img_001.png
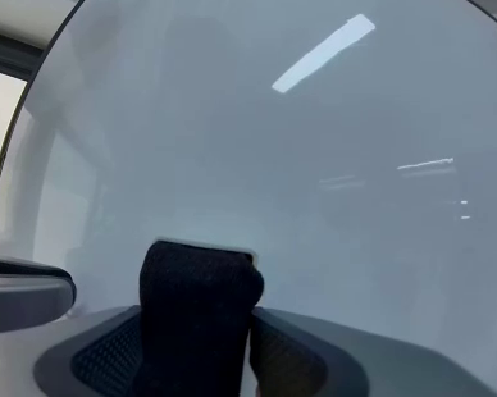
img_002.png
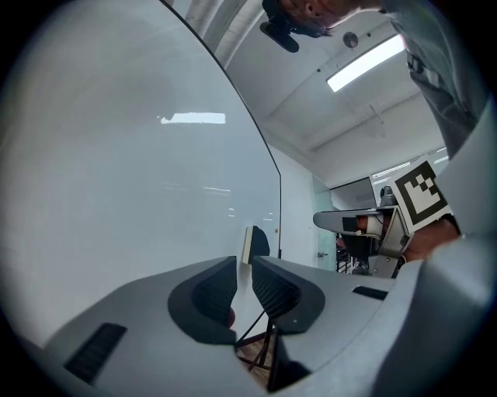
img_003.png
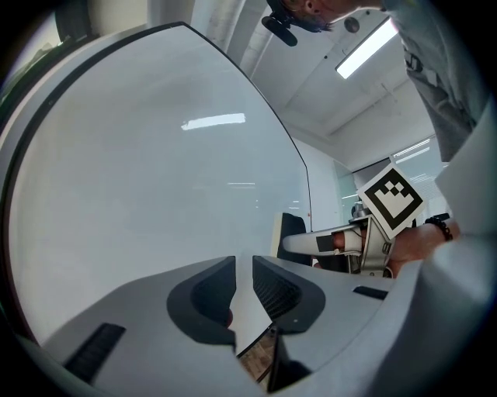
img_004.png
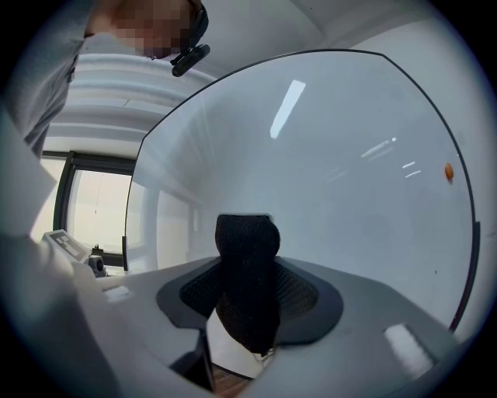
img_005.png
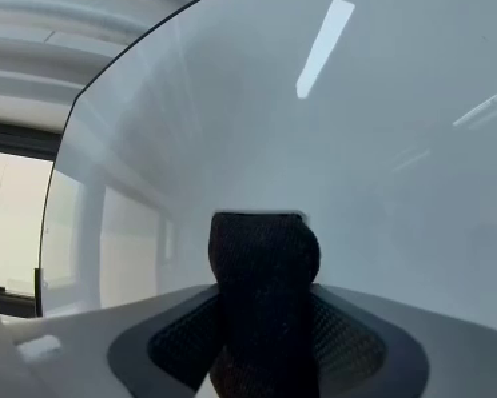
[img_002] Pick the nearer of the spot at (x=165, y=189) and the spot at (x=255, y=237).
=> The spot at (x=165, y=189).
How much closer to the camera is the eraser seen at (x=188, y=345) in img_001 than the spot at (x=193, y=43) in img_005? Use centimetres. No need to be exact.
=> 19 cm.
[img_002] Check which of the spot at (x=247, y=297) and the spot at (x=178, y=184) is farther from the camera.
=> The spot at (x=247, y=297).
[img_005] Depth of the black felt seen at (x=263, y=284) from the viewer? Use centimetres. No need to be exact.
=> 10 cm.
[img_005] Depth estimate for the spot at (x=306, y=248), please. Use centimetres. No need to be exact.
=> 9 cm.
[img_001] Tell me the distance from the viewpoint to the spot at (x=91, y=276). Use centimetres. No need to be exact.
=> 11 cm.
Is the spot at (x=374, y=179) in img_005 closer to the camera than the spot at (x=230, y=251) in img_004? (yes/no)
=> No.
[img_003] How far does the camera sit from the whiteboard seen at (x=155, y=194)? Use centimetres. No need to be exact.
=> 12 cm.
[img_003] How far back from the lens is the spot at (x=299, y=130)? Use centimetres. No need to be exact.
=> 202 cm.
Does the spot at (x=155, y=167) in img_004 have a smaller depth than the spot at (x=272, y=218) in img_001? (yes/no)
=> No.
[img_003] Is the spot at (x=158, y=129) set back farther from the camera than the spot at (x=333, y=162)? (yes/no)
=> No.
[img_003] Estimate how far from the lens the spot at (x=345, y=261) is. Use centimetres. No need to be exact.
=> 14 cm.
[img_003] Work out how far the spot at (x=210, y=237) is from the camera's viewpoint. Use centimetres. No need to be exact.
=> 17 cm.
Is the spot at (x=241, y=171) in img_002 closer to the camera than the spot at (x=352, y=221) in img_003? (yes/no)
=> No.
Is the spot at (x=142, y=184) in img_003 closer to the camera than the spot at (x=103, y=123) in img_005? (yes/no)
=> Yes.
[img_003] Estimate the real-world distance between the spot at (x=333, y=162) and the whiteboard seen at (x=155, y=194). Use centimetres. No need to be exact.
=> 265 cm.
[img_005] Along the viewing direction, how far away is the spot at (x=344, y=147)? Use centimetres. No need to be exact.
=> 14 cm.
